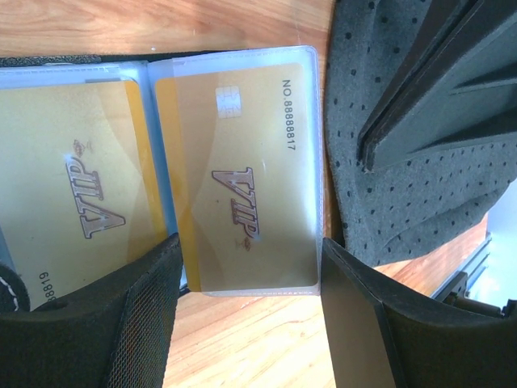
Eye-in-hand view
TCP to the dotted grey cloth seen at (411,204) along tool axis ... 10.8 cm
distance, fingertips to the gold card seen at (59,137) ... 8.2 cm
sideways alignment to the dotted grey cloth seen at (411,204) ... right: 13.3 cm
